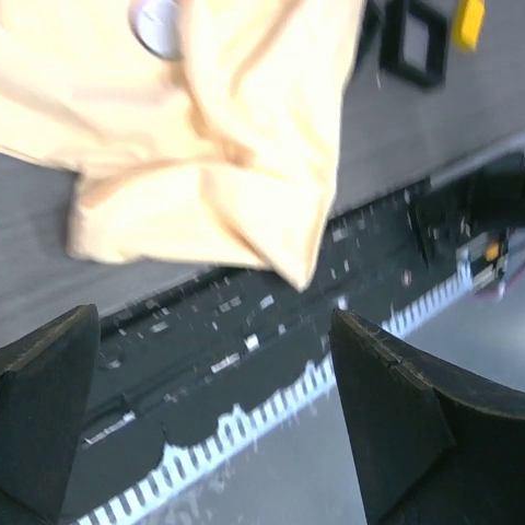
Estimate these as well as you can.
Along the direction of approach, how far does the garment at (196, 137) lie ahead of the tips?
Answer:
0.188m
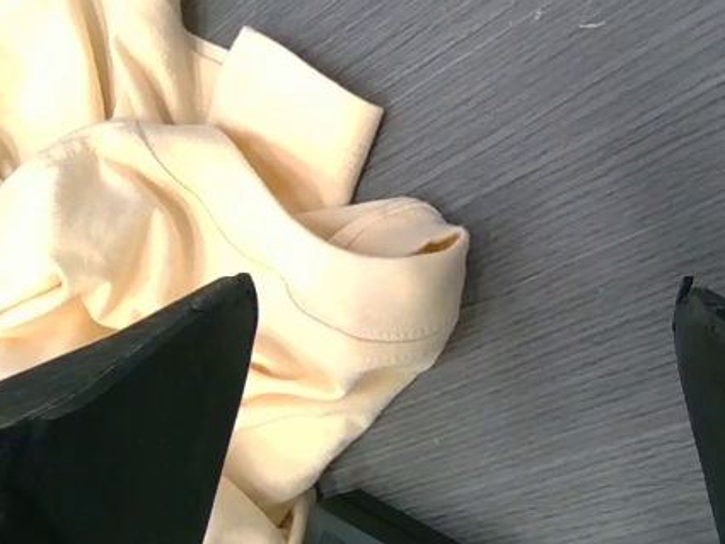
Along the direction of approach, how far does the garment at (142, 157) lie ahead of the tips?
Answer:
0.107m
